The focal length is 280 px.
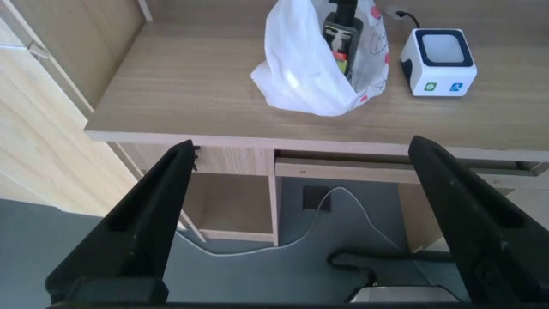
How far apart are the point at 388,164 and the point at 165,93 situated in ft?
1.386

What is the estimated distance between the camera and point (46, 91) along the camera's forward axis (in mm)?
484

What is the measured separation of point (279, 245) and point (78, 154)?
69.5 centimetres

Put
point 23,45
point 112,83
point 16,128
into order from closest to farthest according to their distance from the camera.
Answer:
point 23,45 → point 112,83 → point 16,128

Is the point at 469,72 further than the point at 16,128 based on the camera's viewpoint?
No

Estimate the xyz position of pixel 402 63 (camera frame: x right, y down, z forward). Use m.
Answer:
(0.243, -0.182, 0.531)

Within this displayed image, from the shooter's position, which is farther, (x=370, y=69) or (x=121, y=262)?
(x=370, y=69)

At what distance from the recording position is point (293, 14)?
439mm

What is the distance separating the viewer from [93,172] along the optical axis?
0.738 m

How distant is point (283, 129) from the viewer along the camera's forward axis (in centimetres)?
46.0

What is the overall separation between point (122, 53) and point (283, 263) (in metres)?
0.813

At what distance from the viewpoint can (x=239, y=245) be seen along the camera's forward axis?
1.066 meters

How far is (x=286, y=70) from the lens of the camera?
443 millimetres

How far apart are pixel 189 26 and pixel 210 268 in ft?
2.598

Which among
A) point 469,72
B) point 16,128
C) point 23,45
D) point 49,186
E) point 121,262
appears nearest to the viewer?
point 121,262

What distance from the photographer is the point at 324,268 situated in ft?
3.322

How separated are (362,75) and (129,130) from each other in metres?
0.408

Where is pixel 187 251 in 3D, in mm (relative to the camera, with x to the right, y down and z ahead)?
(-317, 337, 1064)

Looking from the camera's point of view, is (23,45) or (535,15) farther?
(535,15)

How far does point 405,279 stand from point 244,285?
558 millimetres

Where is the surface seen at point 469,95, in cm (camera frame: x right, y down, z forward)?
(34.9, -11.5, 50.2)

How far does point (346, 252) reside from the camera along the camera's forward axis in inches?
40.64

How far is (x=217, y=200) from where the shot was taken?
40.47 inches
